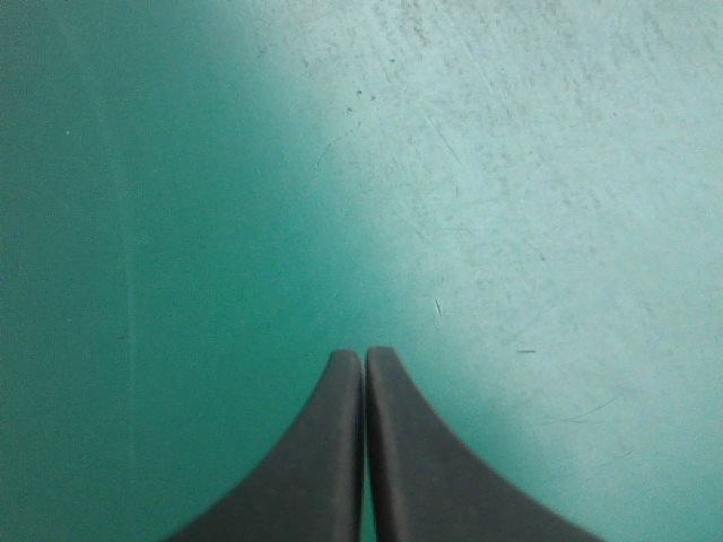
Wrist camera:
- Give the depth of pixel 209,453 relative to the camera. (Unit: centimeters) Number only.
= 31.0
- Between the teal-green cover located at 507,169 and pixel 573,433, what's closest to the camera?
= pixel 573,433
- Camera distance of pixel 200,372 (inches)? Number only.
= 12.8
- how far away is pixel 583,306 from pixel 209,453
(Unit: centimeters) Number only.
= 21.7
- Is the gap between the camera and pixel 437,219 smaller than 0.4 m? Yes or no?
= Yes
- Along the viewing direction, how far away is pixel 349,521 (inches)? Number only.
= 2.5
